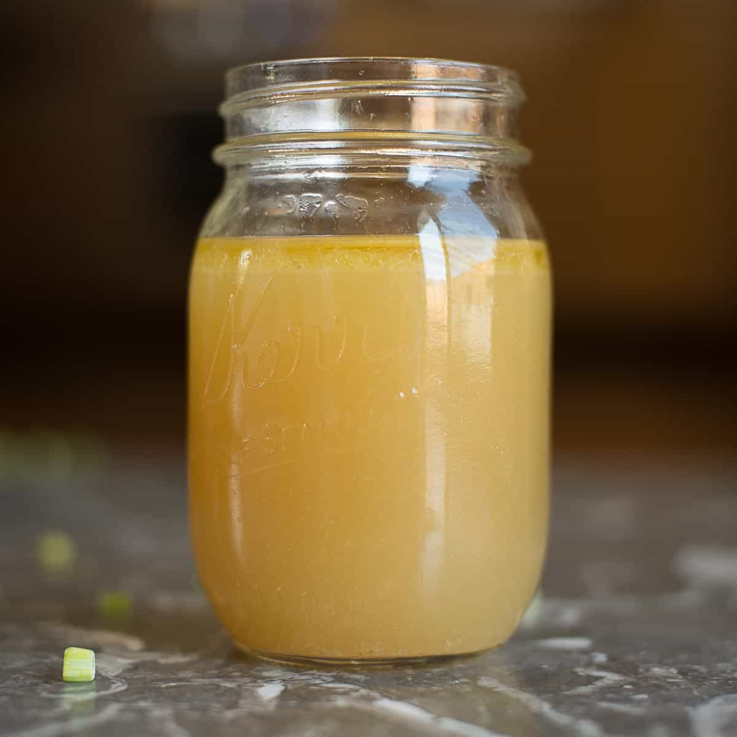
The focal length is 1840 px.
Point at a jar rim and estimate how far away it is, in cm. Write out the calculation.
Location: (371, 78)
Opposite edges: (227, 78), (519, 80)
Size in pixels = √((519 − 227)² + (80 − 78)²) = 292 px
Actual size ≈ 6.3 cm
Distance from the camera = focal length × actual size ÷ size in pixels = 1840 × 6.3 ÷ 292 = 39.7 cm
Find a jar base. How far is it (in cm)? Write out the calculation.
Location: (357, 660)
Opposite edges: (233, 642), (494, 649)
Size in pixels = √((494 − 233)² + (649 − 642)²) = 261 px
Actual size ≈ 5.7 cm
Distance from the camera = focal length × actual size ÷ size in pixels = 1840 × 5.7 ÷ 261 = 40.2 cm
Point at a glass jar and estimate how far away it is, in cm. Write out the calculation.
Location: (371, 362)
Opposite edges: (366, 659), (371, 58)
Size in pixels = √((371 − 366)² + (659 − 58)²) = 601 px
Actual size ≈ 13.0 cm
Distance from the camera = focal length × actual size ÷ size in pixels = 1840 × 13.0 ÷ 601 = 39.8 cm
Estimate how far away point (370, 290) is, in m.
0.388
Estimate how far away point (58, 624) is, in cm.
44.4
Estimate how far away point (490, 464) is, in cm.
40.0
